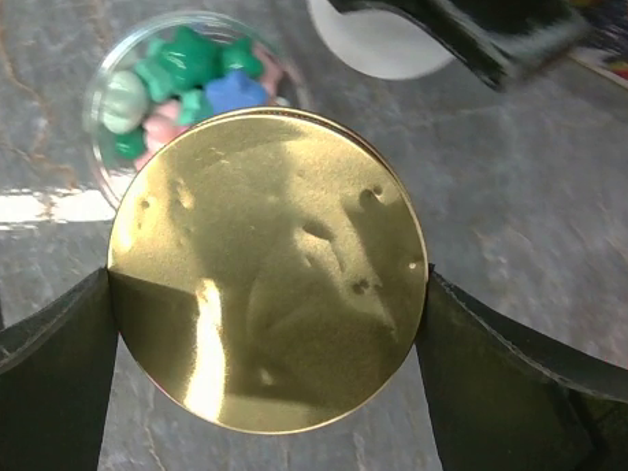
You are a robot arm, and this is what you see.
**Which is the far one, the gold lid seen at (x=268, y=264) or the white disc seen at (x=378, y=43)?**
The white disc

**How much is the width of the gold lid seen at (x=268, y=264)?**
79mm

